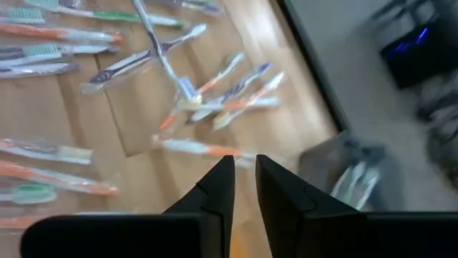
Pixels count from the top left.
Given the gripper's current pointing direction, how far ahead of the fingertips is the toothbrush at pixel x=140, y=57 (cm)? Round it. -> 22 cm
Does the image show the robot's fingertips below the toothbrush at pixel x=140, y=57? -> yes
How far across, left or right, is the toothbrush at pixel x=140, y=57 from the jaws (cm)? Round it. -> 12 cm to the left
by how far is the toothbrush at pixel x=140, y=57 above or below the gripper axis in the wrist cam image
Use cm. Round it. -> 3 cm up
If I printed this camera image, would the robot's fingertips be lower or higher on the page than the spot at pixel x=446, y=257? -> higher
